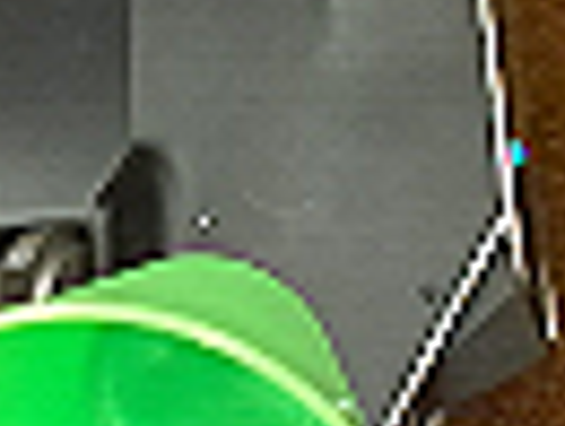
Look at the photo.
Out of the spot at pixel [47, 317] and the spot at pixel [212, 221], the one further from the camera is the spot at pixel [212, 221].
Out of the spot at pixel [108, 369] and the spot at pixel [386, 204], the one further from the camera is the spot at pixel [386, 204].
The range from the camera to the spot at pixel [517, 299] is 0.429 m.
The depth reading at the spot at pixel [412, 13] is 0.461 m.
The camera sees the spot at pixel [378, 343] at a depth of 0.441 m.
